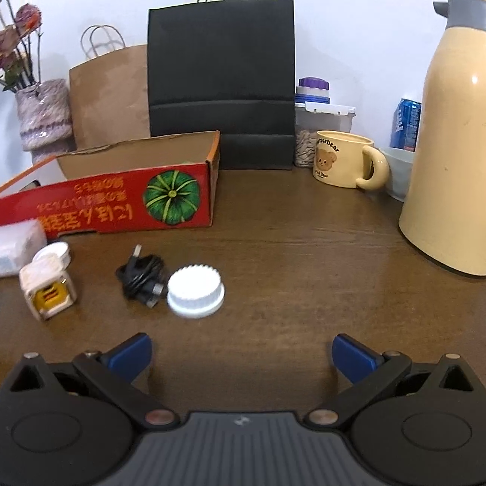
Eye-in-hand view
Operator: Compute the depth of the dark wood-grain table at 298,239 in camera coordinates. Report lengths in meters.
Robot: 0.269 m
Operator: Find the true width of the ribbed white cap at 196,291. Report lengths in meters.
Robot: 0.040 m
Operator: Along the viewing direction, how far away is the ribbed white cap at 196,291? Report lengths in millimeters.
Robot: 184 mm
